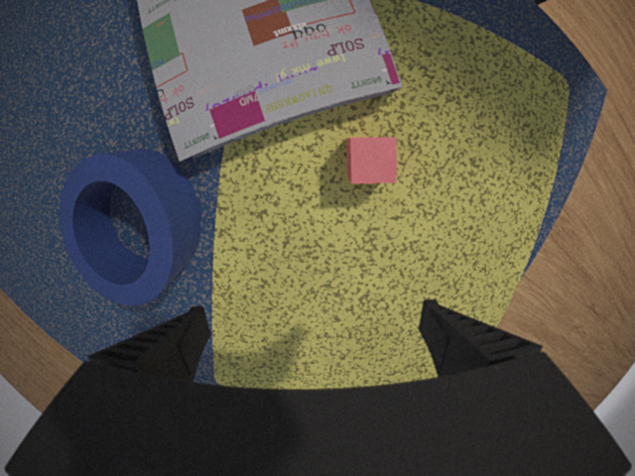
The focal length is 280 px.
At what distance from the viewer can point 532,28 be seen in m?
0.140

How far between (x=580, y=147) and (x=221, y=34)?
0.315 m

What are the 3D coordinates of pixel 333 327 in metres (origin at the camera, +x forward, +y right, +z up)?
(0.232, 0.014, -0.077)

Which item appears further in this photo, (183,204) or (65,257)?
(65,257)

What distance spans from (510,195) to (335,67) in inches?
6.63

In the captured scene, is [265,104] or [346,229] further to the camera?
[346,229]

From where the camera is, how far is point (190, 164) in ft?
0.612

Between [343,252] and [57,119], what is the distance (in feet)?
0.974

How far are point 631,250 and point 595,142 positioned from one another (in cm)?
101.9

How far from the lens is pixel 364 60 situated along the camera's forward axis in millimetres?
143

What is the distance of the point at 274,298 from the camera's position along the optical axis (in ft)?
0.730

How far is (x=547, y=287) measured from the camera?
46.21 inches

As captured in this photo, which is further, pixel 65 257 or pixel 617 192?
pixel 617 192

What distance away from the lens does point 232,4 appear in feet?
0.422

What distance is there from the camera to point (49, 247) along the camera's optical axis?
0.693 feet

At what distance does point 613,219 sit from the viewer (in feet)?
3.390

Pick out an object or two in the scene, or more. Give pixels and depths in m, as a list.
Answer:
- block (371, 160): 0.159 m

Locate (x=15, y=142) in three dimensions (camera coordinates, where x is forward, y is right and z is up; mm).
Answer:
(169, -342, 108)
